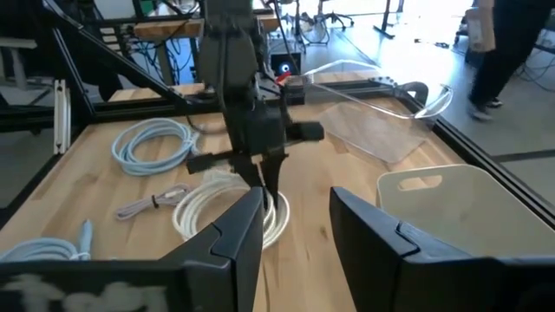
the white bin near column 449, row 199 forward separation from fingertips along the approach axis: 23 centimeters
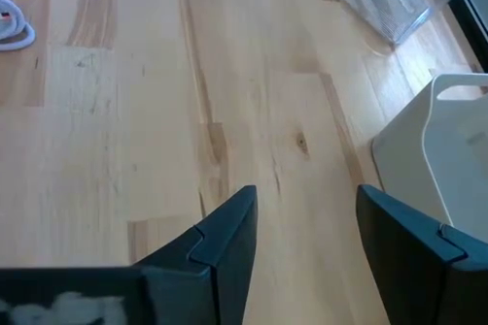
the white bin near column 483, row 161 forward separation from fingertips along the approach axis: 19 centimeters
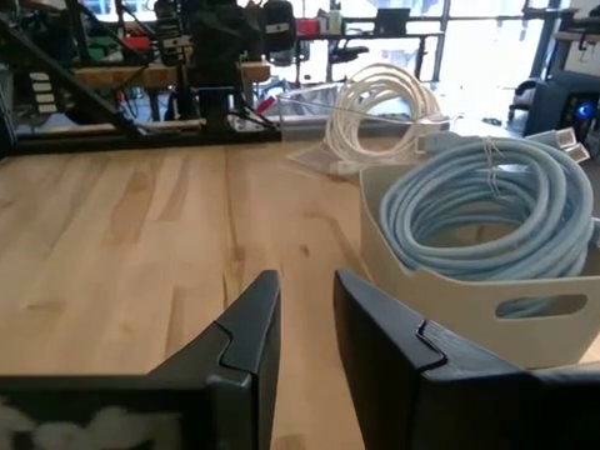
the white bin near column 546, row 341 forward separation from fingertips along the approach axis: 12 centimeters
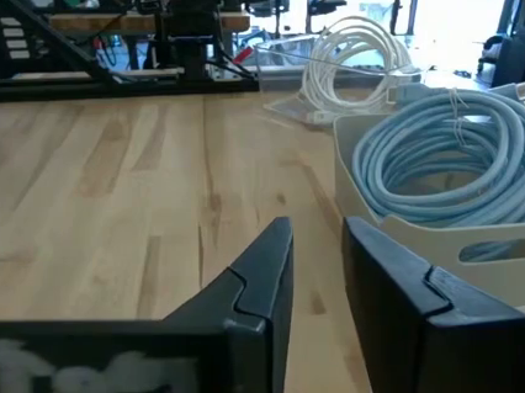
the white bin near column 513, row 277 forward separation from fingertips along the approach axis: 13 centimeters
